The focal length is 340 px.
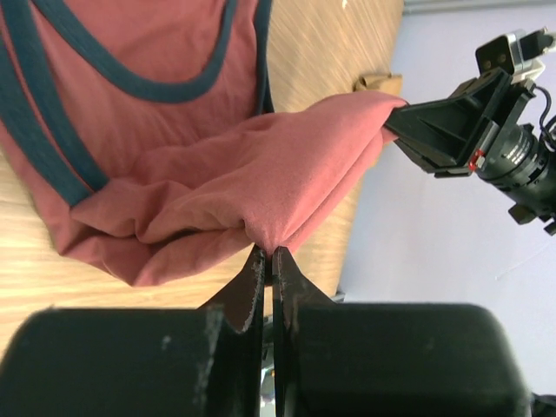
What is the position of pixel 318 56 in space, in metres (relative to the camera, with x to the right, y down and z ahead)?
(0.057, -0.224, 0.492)

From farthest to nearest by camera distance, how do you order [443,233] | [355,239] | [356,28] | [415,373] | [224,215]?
[355,239] > [443,233] > [356,28] > [224,215] > [415,373]

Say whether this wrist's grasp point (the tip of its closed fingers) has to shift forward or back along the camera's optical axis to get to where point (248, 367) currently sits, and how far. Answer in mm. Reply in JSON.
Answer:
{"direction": "back", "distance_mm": 97}

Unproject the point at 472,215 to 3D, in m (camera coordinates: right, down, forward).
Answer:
(0.415, 0.010, 0.727)

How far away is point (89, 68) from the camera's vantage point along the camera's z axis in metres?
0.23

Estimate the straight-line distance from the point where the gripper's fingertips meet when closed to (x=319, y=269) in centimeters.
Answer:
53.2

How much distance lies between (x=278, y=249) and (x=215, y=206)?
0.04 meters

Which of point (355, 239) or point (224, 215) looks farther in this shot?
point (355, 239)

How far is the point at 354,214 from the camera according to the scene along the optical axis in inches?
30.65

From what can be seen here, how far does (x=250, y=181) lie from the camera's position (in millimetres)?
171

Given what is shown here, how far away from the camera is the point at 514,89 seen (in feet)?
0.99

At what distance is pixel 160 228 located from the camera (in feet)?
0.68

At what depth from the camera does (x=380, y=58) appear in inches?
28.49

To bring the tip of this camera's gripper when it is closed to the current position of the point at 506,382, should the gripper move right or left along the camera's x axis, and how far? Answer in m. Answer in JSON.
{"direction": "right", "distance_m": 0.023}

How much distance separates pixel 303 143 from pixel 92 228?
0.16 metres

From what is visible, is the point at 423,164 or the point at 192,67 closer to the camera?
the point at 192,67

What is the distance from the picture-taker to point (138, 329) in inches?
1.27

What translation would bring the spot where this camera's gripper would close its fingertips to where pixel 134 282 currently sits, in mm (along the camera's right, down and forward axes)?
(-90, 28, 70)

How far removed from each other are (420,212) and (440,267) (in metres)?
0.13

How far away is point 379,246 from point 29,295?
72.0 cm

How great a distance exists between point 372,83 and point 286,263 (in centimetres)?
61.6

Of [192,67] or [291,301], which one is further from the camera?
[192,67]

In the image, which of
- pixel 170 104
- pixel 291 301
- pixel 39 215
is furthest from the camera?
pixel 170 104

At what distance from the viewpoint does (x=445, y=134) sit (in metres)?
0.31

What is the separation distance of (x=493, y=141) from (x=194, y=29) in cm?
28.0

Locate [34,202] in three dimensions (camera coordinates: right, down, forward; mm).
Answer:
(-157, -5, 217)

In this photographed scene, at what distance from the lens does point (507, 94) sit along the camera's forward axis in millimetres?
307
